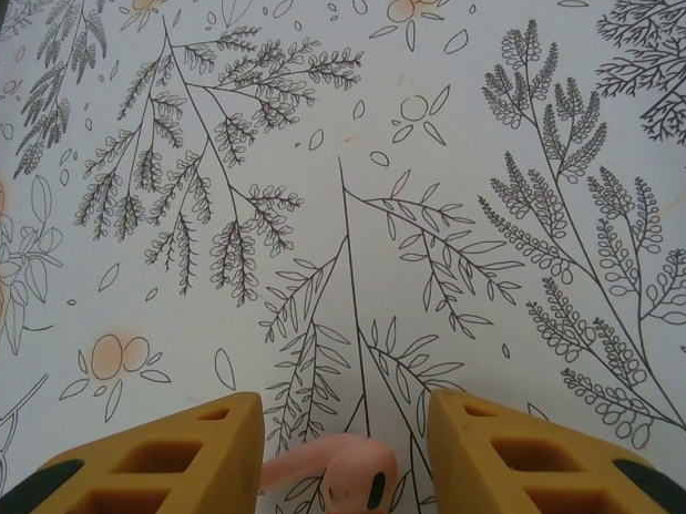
[request] What's the range from the camera to the salmon-pink earbud seen at [348, 476]?
[reply] It's roughly 8.3 cm from the lens.
[request] Point [433, 372] and point [311, 194]: which of them is farther from the lens?
[reply] The farther one is point [311, 194].
[request] What's the distance between point [88, 11] and point [593, 239]?
[reply] I get 20.8 cm.
[request] Is point [88, 11] located more distant from the camera compared to point [593, 239]? (yes/no)
[reply] yes
[request] Taking 20 cm as the threshold, is point [519, 127] beyond it from the camera? (yes/no)
[reply] no
